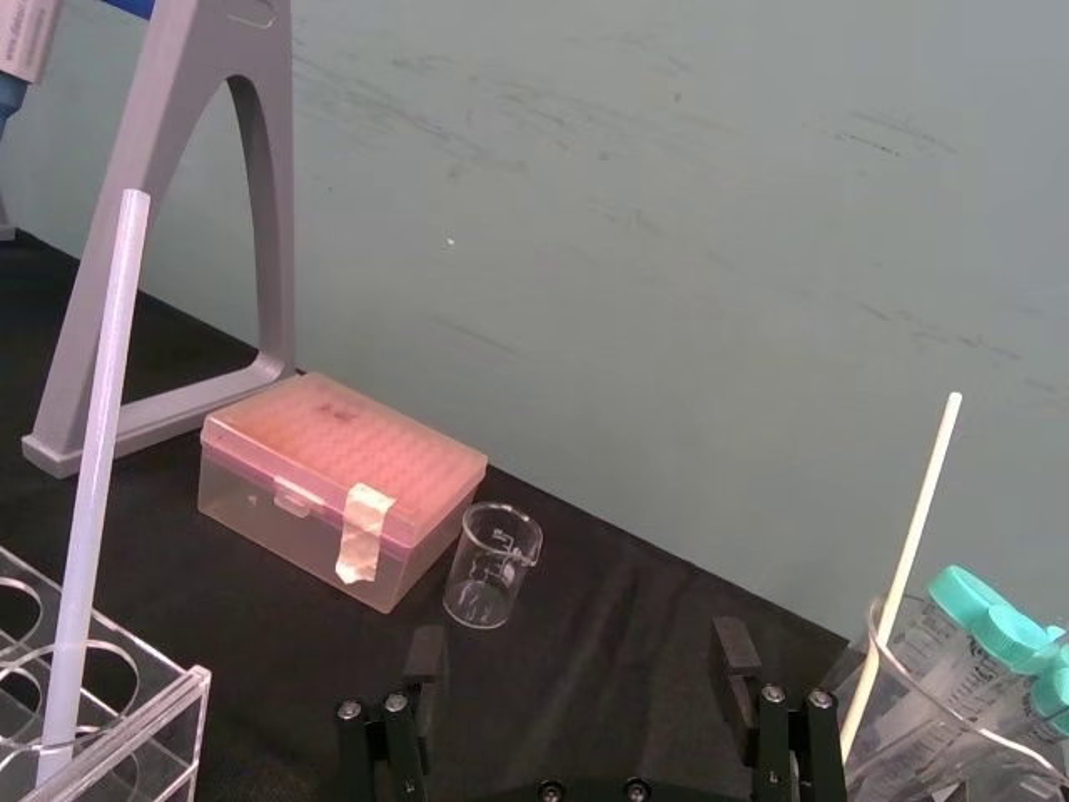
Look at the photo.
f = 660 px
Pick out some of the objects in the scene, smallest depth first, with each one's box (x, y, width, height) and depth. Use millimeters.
gray pipette stand: [23, 0, 271, 476], 276 mm
pink pipette tip box: [199, 374, 287, 239], 290 mm
small glass beaker: [443, 501, 100, 127], 335 mm

